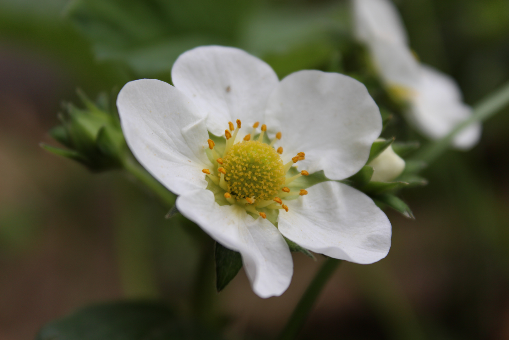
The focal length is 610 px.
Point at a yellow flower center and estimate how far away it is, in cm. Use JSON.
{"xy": [253, 172], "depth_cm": 6.0}
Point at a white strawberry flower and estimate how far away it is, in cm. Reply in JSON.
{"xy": [261, 158], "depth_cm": 6.2}
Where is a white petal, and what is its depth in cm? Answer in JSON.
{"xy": [243, 240], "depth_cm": 5.5}
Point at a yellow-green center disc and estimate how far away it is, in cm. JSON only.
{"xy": [253, 170], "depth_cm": 6.1}
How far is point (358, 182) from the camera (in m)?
0.061
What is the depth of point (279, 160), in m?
0.063
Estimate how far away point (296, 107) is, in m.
0.063
